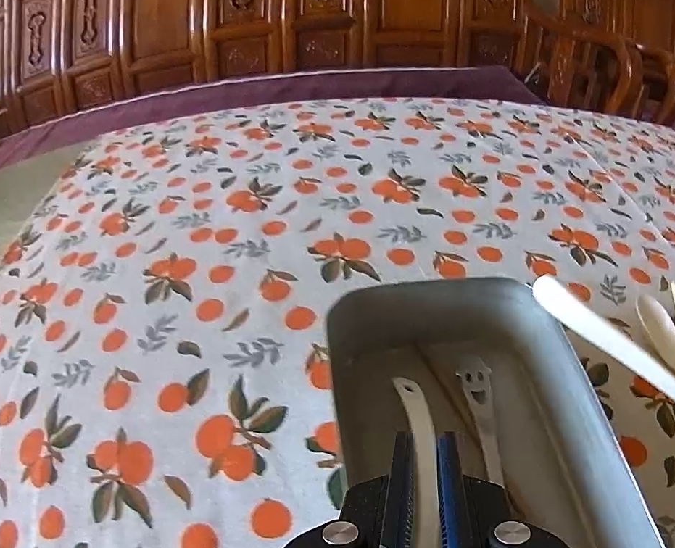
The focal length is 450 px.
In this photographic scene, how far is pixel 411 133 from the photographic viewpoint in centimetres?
52.4

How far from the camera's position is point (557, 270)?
12.82 inches

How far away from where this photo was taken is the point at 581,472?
0.607ft

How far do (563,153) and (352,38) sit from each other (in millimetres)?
852

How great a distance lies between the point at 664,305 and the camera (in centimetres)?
29.1

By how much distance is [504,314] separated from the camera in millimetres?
251

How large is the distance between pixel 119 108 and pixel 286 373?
1.138 m

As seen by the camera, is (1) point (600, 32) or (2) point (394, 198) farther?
(1) point (600, 32)

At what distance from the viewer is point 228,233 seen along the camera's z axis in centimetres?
37.9

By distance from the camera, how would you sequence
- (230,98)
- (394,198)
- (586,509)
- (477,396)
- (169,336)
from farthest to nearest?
(230,98) → (394,198) → (169,336) → (477,396) → (586,509)

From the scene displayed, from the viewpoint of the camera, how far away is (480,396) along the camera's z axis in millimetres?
240

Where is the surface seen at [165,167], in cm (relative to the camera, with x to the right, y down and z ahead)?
(-20.7, -13.0, 49.5)

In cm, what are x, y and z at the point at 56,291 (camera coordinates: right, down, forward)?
(-25.3, 0.6, 34.2)

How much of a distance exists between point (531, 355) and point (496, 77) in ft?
3.490

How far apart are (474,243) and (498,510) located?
0.970 feet

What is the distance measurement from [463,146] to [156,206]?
13.62 inches

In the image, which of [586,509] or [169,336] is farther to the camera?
[169,336]

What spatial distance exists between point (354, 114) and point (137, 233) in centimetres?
32.6

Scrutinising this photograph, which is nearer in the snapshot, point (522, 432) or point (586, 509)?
point (586, 509)

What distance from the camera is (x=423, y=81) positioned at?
1.033m

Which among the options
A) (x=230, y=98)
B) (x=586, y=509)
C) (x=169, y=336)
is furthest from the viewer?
(x=230, y=98)

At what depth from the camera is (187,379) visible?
26.6cm

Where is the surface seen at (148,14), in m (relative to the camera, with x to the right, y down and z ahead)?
(-0.586, -0.767, 1.067)
